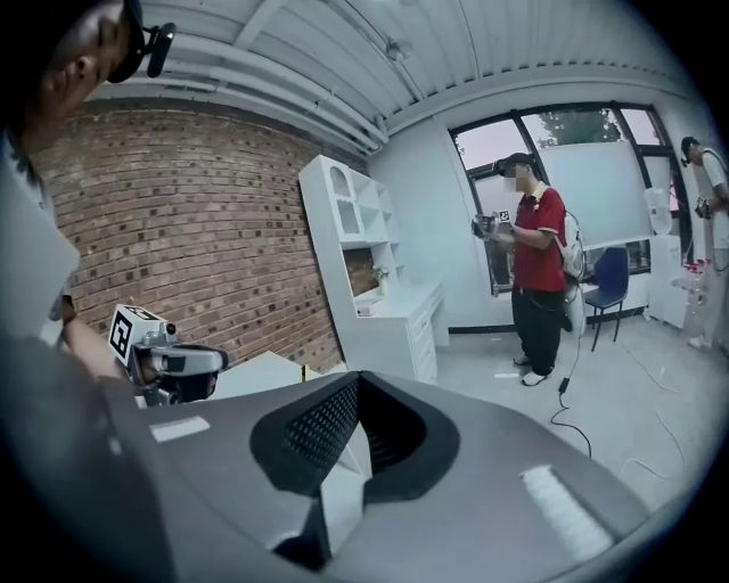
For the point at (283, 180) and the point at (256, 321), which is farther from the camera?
The point at (283, 180) sits farther back.

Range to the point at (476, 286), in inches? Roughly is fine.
69 inches.

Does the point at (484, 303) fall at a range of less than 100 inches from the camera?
yes

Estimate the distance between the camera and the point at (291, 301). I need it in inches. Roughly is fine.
Maybe 43 inches.

